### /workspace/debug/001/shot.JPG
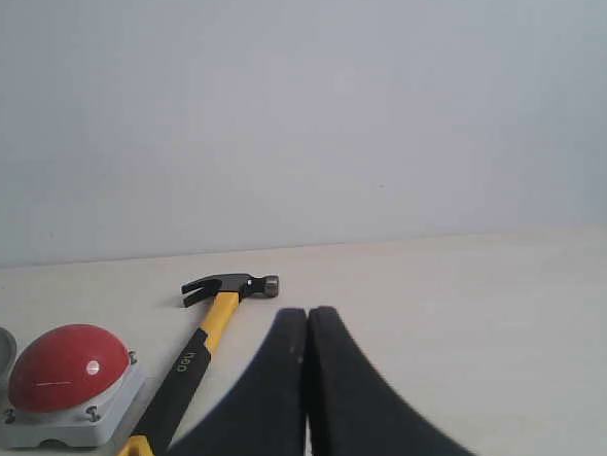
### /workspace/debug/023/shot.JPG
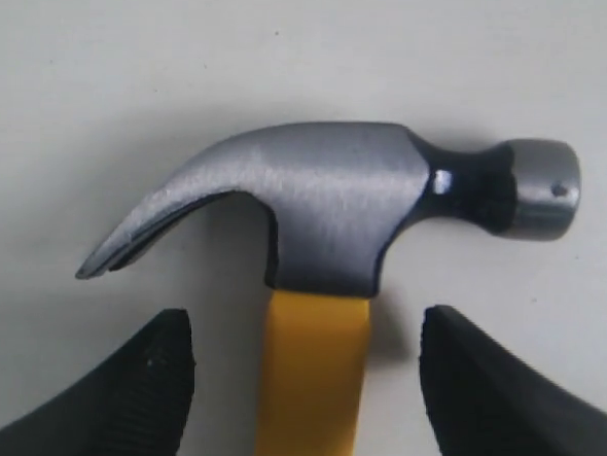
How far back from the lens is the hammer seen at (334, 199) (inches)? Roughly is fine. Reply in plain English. It's 4 in away.
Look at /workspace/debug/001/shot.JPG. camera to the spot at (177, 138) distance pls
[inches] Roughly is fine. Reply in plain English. 26 in, roughly.
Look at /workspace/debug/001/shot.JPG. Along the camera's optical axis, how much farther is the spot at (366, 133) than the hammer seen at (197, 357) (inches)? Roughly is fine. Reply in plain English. The spot at (366, 133) is 7 in farther back.
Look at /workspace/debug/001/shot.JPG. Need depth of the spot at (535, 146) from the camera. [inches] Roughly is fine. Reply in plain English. Depth: 26 in.
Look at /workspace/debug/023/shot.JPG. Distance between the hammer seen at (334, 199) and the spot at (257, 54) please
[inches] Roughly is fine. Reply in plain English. Roughly 2 in.
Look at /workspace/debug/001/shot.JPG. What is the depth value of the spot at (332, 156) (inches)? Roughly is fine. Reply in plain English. Somewhere near 26 in.
